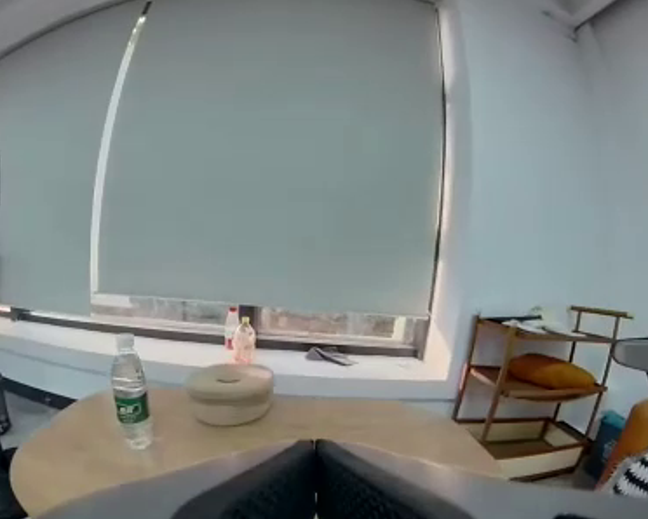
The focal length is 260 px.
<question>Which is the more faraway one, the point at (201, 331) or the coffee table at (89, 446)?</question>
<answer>The point at (201, 331)</answer>
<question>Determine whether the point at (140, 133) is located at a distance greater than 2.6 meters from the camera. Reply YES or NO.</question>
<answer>NO</answer>
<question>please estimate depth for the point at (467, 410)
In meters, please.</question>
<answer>1.09 meters</answer>
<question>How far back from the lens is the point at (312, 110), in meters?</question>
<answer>1.34 meters</answer>
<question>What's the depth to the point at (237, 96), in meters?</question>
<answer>1.32 meters</answer>
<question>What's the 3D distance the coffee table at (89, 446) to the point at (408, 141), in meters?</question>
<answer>1.73 meters</answer>
